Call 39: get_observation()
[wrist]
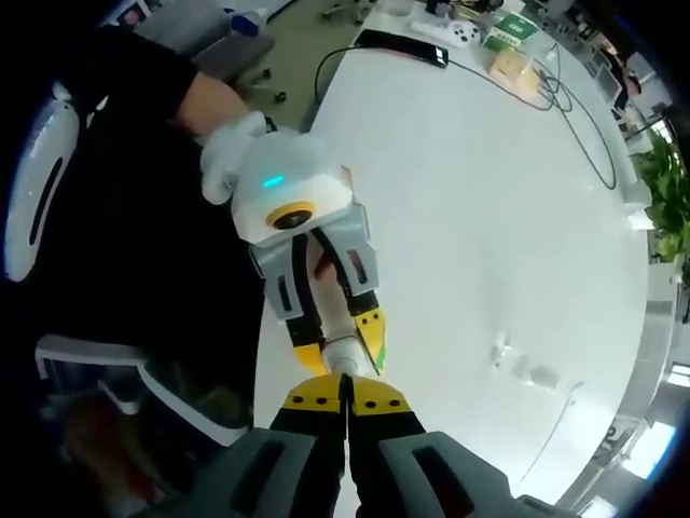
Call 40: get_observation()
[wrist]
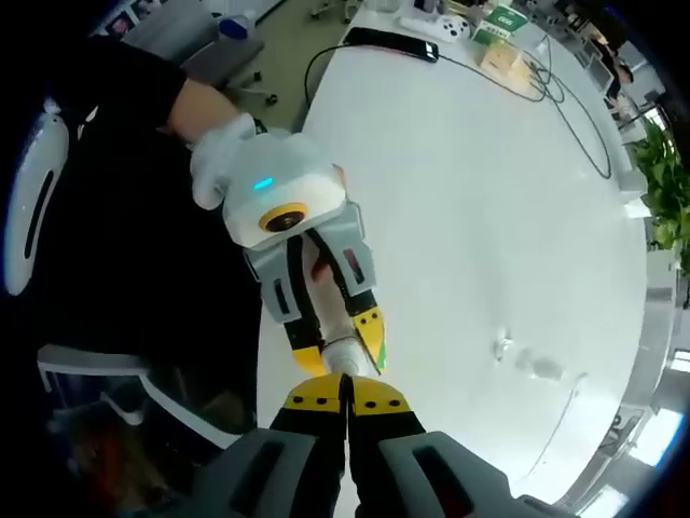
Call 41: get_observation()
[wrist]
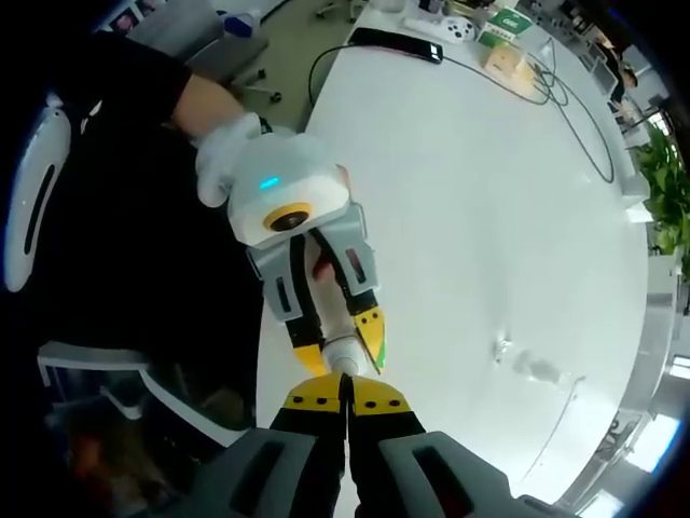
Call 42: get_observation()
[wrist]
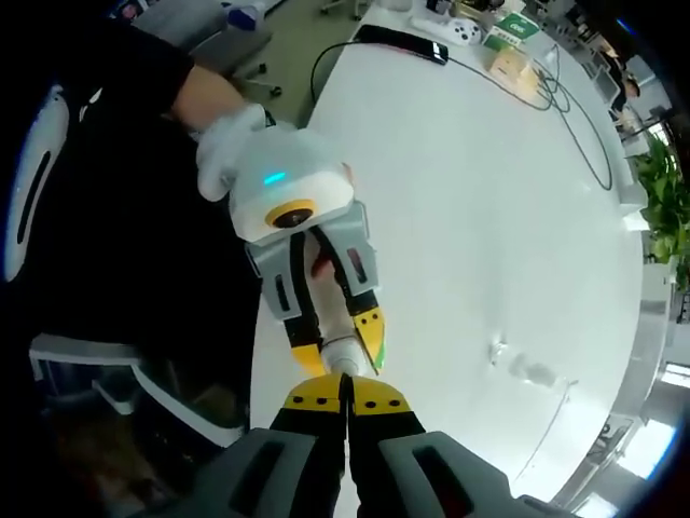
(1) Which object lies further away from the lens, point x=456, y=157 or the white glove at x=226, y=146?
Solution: Point x=456, y=157.
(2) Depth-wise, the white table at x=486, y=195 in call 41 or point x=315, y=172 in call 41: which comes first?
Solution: Point x=315, y=172 in call 41.
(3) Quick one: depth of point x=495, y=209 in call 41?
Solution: Approx. 255 mm.
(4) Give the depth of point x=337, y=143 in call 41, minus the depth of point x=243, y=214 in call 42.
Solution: 151 mm.
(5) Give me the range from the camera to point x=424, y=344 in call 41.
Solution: Approx. 243 mm.
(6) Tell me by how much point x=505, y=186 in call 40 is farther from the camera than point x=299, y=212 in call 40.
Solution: Approx. 147 mm.
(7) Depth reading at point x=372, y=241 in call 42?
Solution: Approx. 242 mm.
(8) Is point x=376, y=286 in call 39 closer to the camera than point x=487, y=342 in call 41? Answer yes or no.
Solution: Yes.
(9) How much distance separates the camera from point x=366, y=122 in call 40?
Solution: Approx. 248 mm.
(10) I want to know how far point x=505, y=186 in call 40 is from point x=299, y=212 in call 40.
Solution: Approx. 292 mm.
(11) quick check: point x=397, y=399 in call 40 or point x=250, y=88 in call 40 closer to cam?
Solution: Point x=397, y=399 in call 40.
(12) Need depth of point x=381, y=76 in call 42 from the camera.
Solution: Approx. 249 mm.
